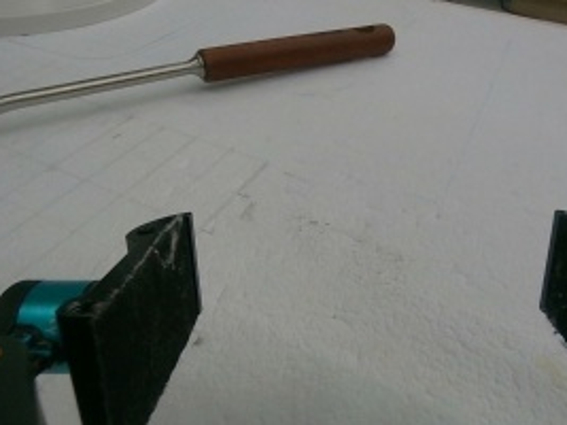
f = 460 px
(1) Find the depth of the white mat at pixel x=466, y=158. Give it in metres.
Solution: 0.21
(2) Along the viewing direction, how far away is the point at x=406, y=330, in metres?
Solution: 0.14
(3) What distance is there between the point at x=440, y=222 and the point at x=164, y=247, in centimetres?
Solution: 12
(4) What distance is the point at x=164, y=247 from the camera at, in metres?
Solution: 0.08
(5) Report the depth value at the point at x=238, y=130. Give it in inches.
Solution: 9
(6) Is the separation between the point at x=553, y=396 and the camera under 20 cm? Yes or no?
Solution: Yes
